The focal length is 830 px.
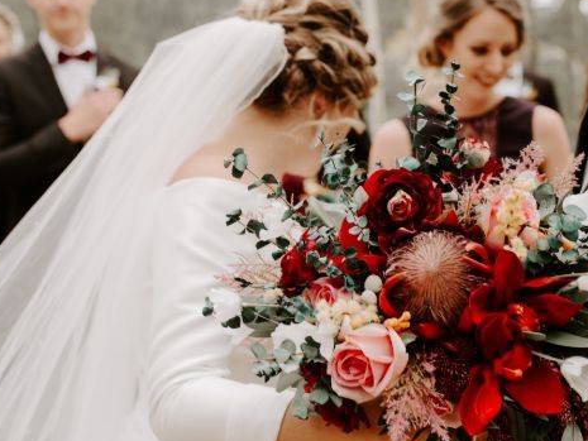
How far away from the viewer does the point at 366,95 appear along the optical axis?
7.38 ft

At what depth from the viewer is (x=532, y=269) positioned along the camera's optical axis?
4.26 ft

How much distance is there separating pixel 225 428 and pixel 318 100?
926 millimetres

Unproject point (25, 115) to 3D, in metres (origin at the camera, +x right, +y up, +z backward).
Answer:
(-1.47, 0.58, -4.62)

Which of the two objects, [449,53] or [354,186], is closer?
[354,186]

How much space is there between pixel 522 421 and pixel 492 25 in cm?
269

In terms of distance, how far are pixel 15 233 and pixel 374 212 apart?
1148 mm

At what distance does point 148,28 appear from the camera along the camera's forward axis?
30.7m

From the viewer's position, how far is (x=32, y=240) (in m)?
2.11

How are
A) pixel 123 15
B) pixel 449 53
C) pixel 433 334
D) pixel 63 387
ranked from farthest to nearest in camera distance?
1. pixel 123 15
2. pixel 449 53
3. pixel 63 387
4. pixel 433 334

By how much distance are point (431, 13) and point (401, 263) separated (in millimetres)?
2849

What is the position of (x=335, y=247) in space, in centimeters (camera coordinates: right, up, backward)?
(7, -4, -138)

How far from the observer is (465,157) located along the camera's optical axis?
4.62 ft

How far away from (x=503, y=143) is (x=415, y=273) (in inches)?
101

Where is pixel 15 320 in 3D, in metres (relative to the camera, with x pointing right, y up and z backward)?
(-0.67, -0.24, -2.04)

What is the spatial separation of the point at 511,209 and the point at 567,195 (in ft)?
0.87

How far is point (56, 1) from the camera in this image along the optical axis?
4.79 metres

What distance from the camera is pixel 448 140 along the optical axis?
1352mm

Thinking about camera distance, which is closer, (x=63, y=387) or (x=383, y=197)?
(x=383, y=197)

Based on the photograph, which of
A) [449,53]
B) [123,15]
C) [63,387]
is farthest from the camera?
[123,15]

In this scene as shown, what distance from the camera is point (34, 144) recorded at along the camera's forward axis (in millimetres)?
4332

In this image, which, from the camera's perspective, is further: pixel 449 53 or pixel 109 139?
pixel 449 53

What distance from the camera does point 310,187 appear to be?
9.67ft
